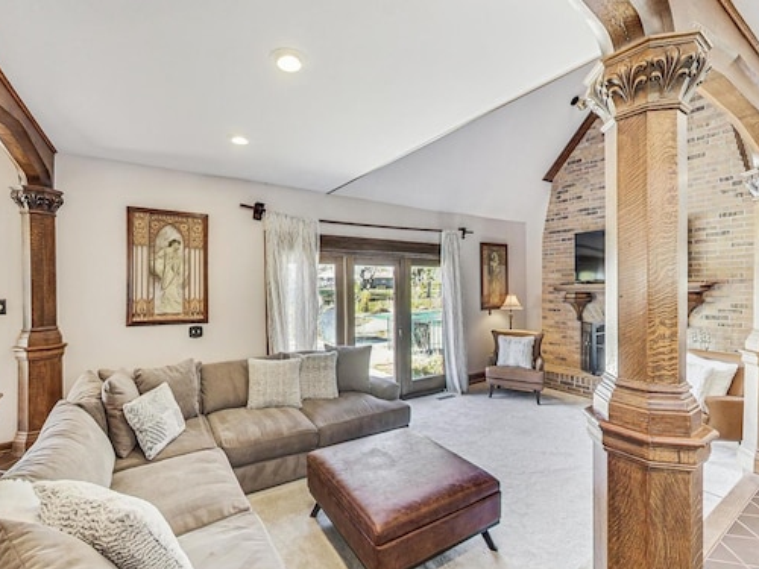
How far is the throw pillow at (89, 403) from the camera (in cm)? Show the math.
Opposite edges: (96, 370), (96, 423)
Actual size: about 32.5 cm
Size in the image = 423 - 370 = 53 px
Focal length: about 390 px
Distance = focal length * actual size / size in the image = 390 * 32.5 / 53 = 239.2 cm
